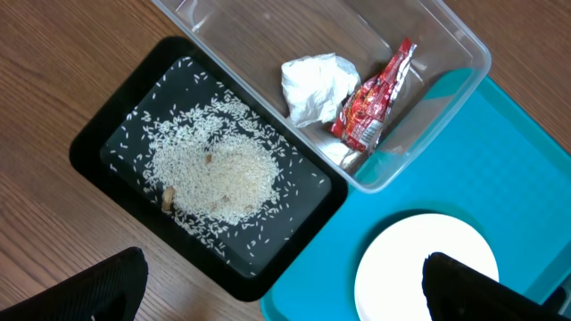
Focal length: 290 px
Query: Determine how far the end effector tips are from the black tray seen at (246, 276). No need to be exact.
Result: 30 centimetres
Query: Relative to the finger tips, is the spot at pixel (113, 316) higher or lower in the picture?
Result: lower
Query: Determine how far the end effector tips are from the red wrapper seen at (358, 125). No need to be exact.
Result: 27 centimetres
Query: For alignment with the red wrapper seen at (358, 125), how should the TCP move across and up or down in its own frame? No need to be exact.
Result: 8 centimetres to the right, then 4 centimetres down
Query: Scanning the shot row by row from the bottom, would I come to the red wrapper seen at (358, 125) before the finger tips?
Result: no
